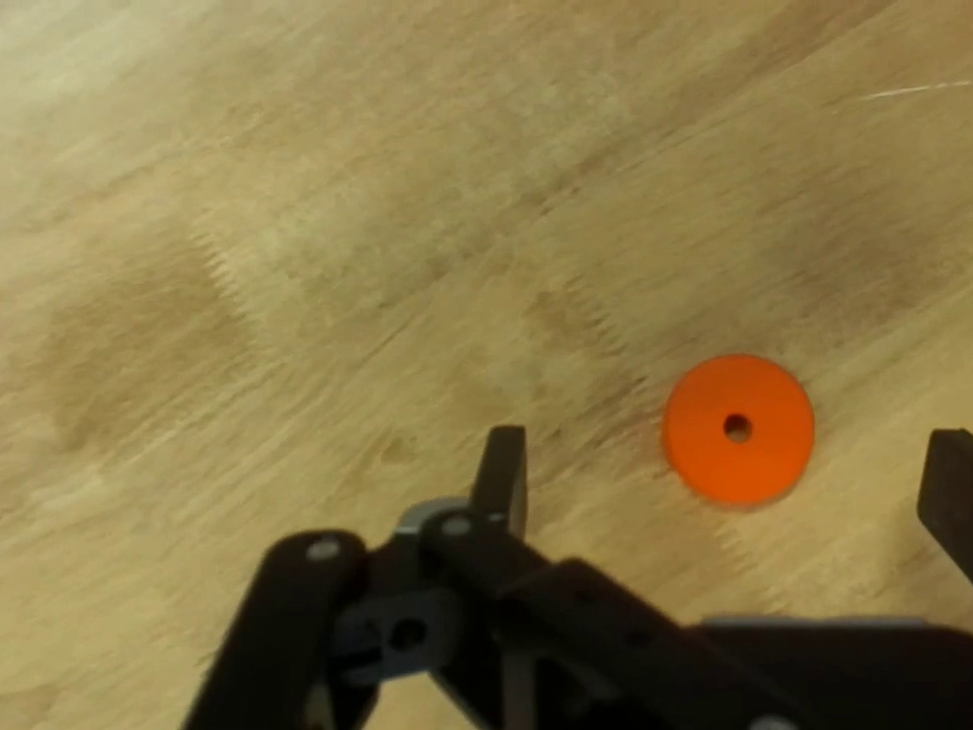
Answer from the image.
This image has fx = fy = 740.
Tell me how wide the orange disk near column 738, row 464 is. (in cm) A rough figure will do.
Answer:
4 cm
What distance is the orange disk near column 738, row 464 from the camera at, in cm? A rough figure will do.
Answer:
19 cm
